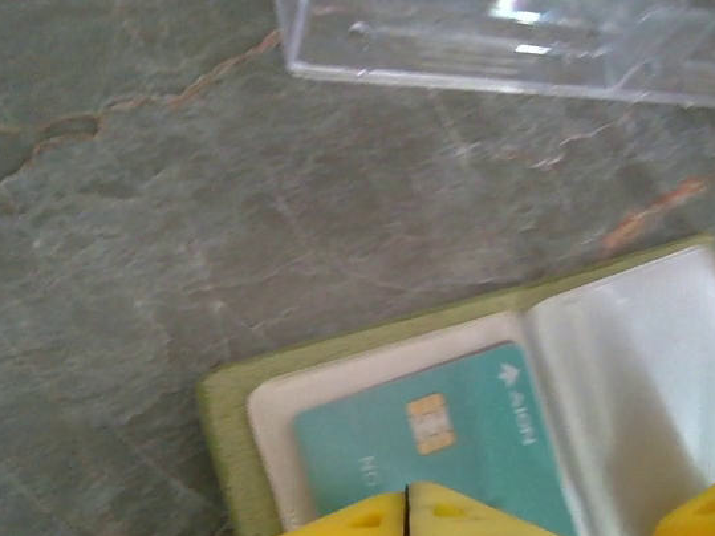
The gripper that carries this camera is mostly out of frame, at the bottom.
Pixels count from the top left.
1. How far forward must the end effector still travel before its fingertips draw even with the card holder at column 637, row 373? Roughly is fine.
5 cm.
